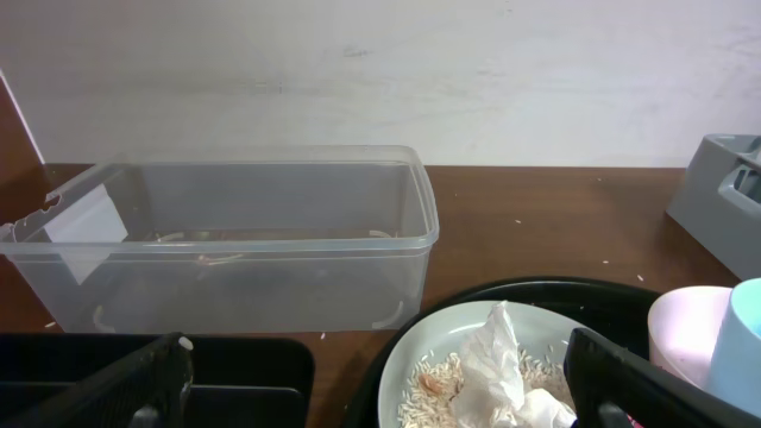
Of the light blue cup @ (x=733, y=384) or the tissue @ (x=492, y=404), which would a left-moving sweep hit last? the tissue
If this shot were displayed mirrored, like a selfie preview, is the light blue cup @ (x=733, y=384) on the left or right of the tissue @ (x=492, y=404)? left
